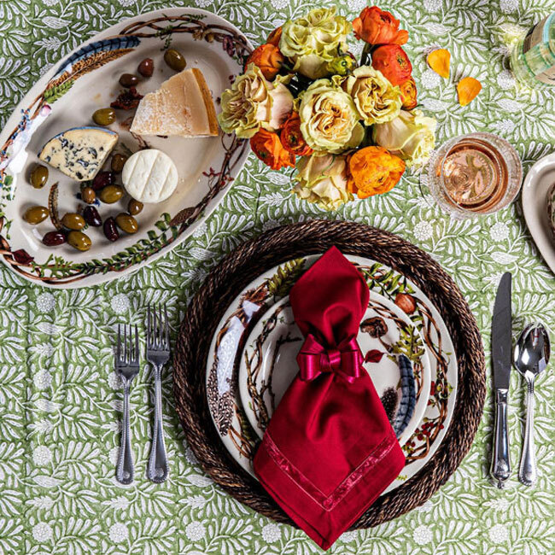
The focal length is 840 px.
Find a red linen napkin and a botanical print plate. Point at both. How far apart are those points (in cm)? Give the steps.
Red linen napkin: at (328, 413), depth ≈ 94.6 cm
Botanical print plate: at (279, 289), depth ≈ 95.8 cm
Offset across the image ≈ 14.9 cm
Depth offset = 95.8 − 94.6 = 1.2 cm
Total distance = √(offset across the image² + depth offset²) = √(14.9² + 1.2²) = 14.9 cm
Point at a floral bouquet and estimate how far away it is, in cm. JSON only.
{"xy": [331, 107], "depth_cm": 71.7}
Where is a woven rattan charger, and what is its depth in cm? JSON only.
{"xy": [281, 254], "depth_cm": 96.7}
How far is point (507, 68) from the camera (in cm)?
100.1
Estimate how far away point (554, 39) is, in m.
0.949
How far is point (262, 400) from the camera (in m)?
0.963
